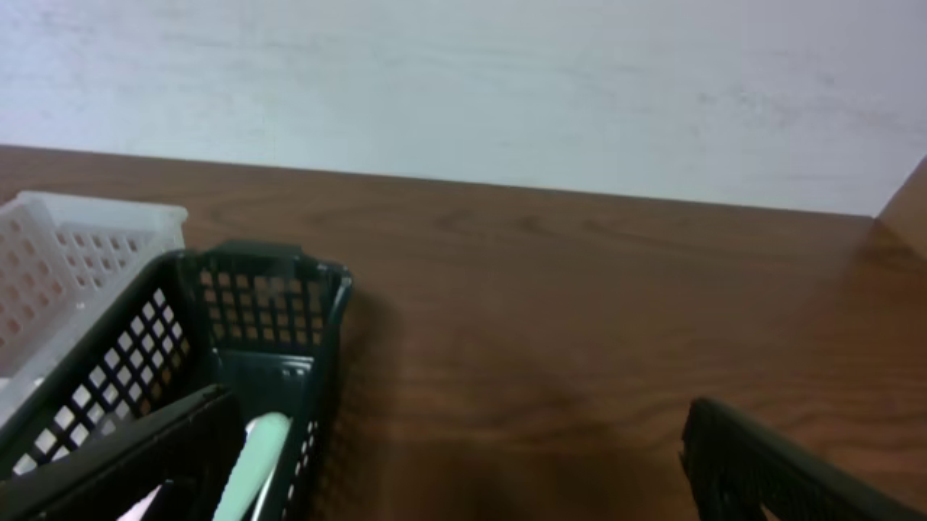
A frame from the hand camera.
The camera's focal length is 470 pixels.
1. How far are you from the black basket at (223, 317)? Measure from the fingertips. Answer in mm. Roughly is fine.
289 millimetres
